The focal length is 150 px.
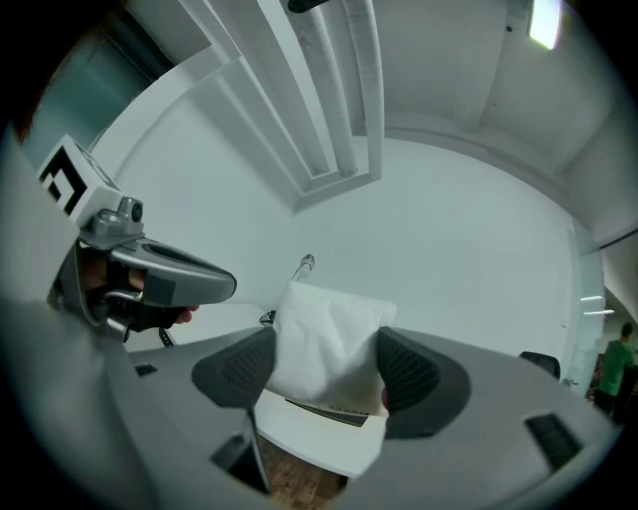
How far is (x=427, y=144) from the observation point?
0.959 metres

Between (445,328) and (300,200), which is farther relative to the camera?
(300,200)

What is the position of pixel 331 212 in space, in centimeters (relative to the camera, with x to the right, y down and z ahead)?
(7.1, -27.8, 100.9)

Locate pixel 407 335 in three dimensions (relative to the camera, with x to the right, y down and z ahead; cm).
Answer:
(4.6, 4.4, 6.8)

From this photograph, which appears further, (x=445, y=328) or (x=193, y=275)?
(x=445, y=328)

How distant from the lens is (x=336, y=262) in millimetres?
886

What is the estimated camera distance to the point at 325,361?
0.268 feet

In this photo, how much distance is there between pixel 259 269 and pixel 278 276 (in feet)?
0.435

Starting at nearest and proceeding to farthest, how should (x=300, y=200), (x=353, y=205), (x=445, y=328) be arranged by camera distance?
(x=445, y=328) < (x=353, y=205) < (x=300, y=200)

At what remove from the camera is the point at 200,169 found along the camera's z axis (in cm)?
47.5

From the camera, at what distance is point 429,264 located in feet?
2.359

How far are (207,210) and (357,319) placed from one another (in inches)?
28.98

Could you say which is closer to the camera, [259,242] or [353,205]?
[259,242]

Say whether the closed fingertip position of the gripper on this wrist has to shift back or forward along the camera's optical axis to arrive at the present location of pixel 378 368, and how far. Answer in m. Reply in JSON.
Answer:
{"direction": "back", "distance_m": 0.030}

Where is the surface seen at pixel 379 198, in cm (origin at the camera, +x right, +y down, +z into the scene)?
(38.8, -36.3, 93.4)

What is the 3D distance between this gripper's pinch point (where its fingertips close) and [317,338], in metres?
0.018

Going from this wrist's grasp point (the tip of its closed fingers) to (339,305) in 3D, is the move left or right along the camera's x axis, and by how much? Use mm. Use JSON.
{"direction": "right", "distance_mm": 19}

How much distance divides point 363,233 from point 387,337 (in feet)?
2.831

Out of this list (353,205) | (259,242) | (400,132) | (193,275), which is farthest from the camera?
(400,132)

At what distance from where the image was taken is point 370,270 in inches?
31.97

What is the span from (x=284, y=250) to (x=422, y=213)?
3.054ft

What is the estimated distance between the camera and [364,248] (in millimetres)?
861

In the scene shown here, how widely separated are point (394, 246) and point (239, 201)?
871mm

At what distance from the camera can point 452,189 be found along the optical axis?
0.791 metres

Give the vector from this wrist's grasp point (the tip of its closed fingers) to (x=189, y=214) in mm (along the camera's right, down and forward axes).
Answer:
(-530, -211, 385)

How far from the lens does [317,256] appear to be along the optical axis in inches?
36.83

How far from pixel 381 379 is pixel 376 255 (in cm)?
80.7
